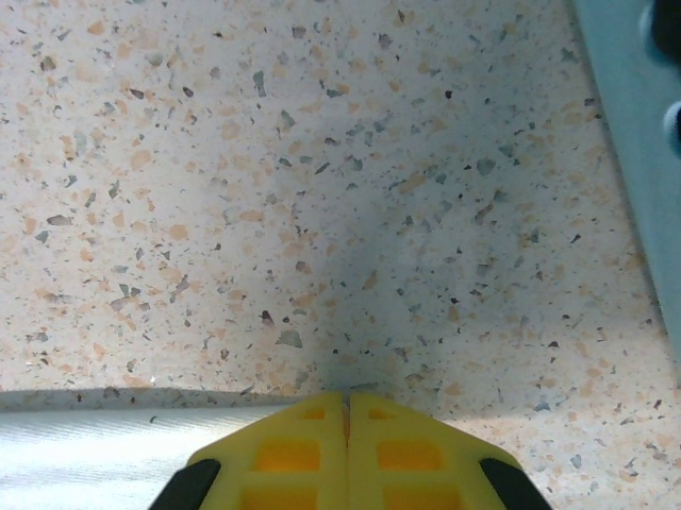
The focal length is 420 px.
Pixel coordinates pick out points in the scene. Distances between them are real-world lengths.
the spot at <425, 360> to the spot at <21, 86> dist: 99 millimetres
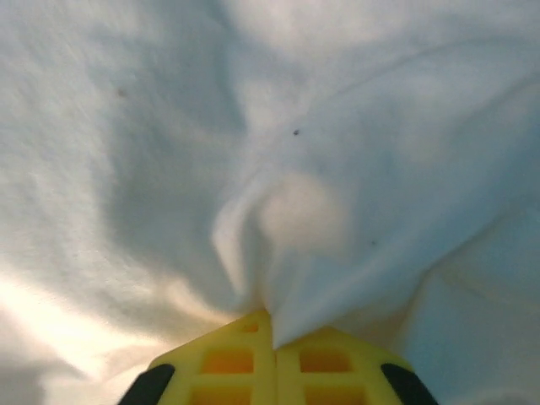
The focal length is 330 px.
the spot at <424, 202> to the spot at <489, 144> dist: 21 millimetres
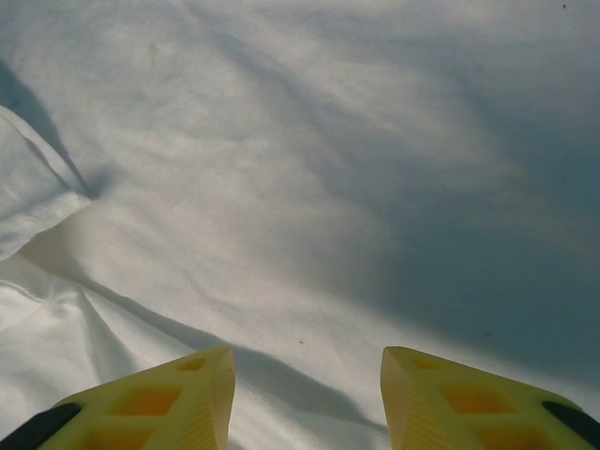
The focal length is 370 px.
the spot at <90, 154> to the spot at <517, 366> dist: 200 millimetres
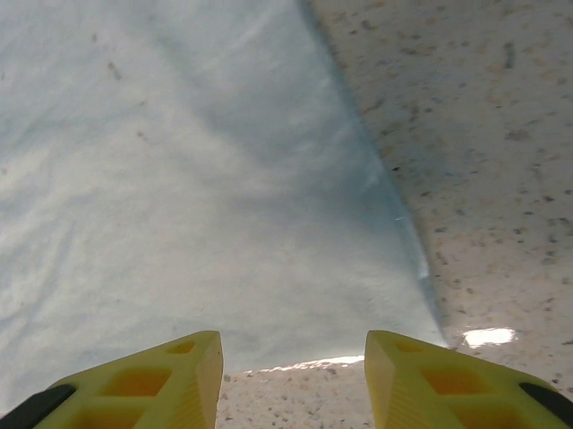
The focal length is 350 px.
the spot at <463, 120> to the spot at <12, 179> dist: 211 millimetres
